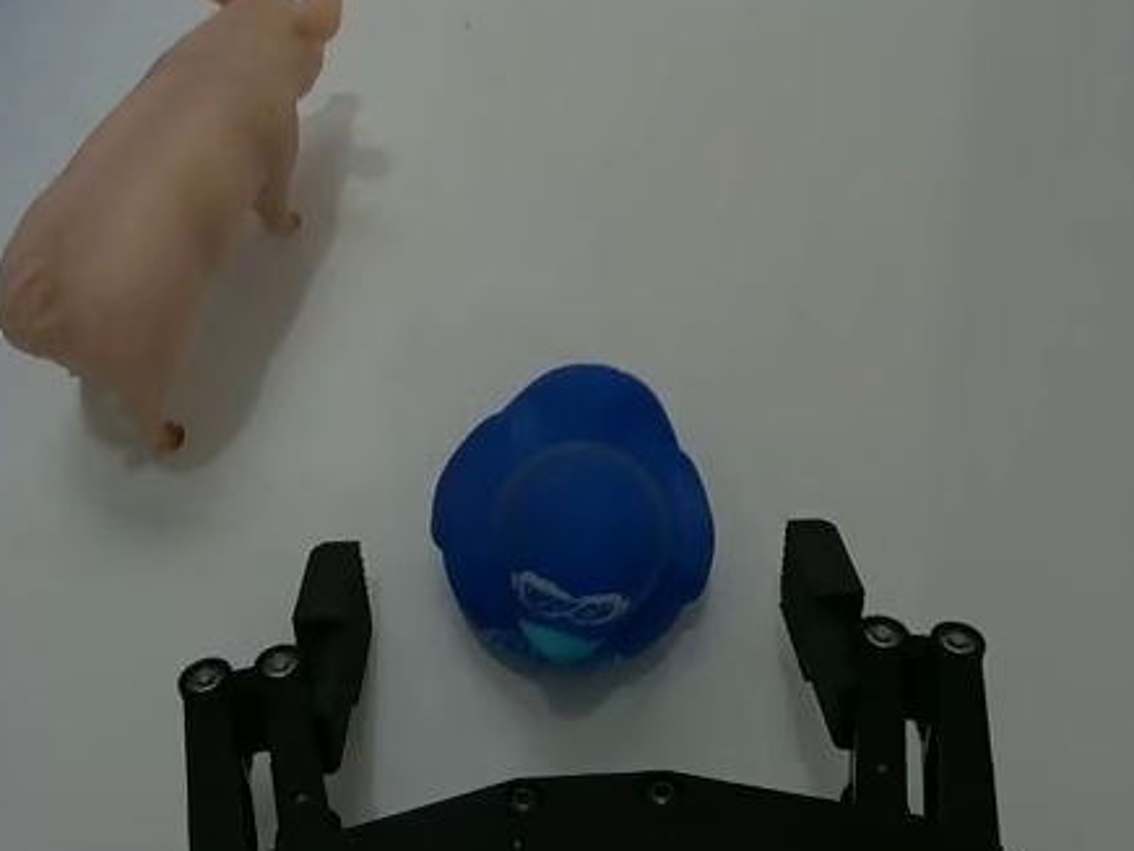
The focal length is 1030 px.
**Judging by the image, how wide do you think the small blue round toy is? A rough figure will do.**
0.05 m

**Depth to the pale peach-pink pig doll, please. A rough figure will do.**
0.16 m

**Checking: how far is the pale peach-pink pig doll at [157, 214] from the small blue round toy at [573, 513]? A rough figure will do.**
0.08 m

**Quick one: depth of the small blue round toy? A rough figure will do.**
0.15 m

